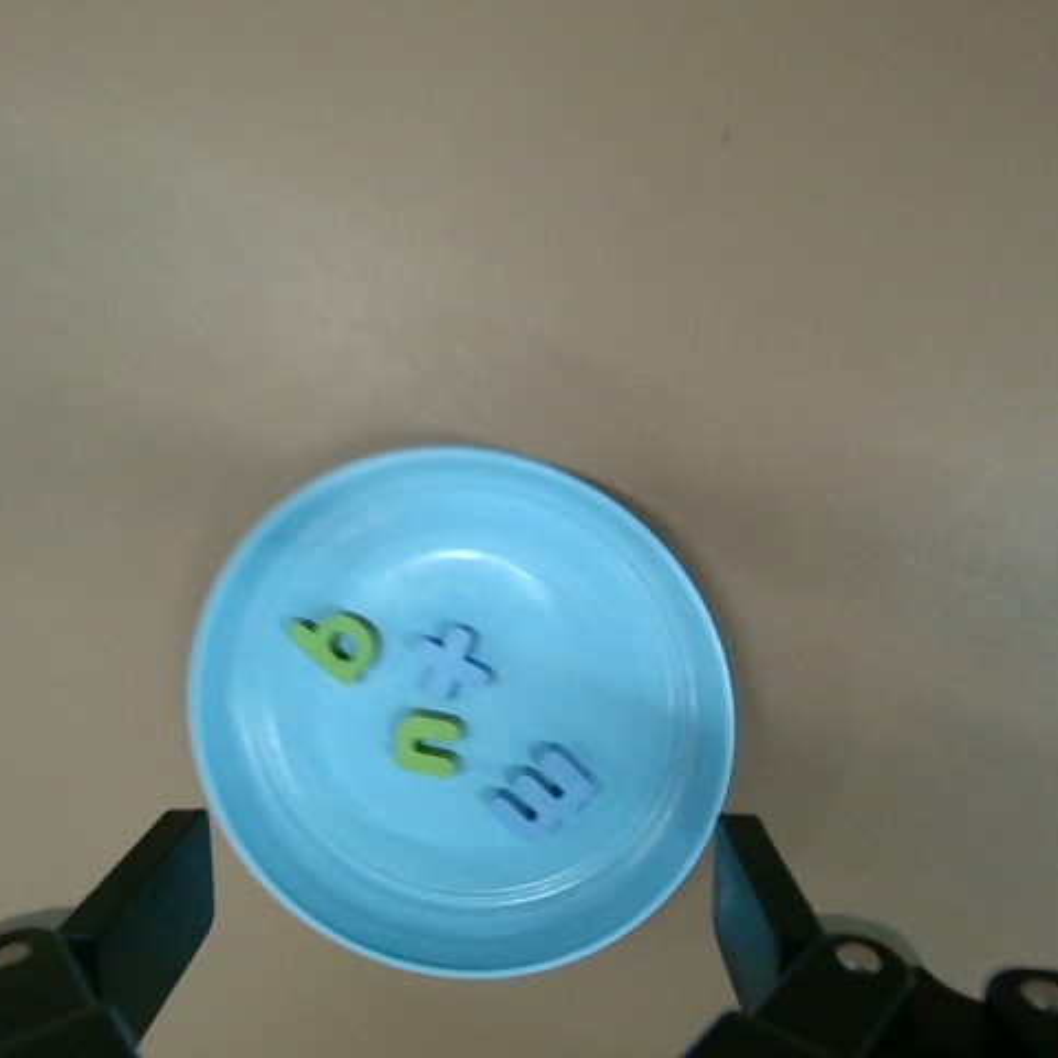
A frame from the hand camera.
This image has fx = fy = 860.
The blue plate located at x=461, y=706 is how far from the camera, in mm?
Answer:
325 millimeters
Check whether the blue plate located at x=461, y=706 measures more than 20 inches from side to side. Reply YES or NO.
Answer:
NO
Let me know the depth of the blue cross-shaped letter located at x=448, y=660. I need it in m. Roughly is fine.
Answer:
0.32 meters
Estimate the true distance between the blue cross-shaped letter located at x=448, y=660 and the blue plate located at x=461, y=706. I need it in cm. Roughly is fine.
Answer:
2 centimeters
